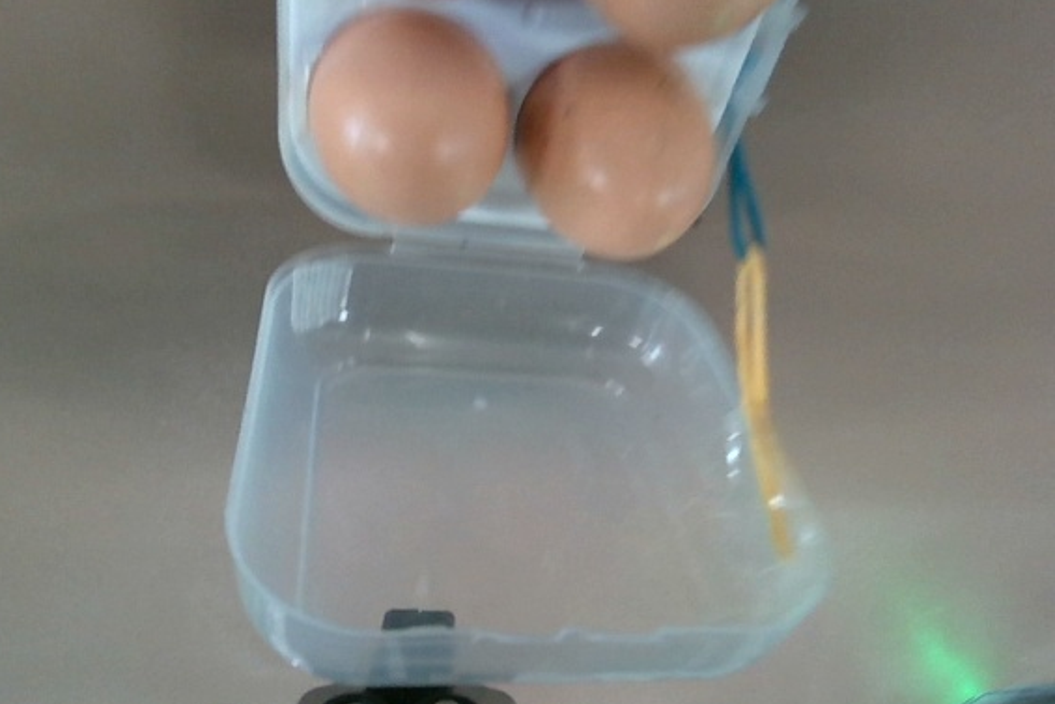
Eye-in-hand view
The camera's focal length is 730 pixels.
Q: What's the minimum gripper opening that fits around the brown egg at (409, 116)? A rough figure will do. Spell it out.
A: Forty millimetres
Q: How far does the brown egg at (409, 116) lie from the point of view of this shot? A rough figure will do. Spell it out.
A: One hundred thirty-seven millimetres
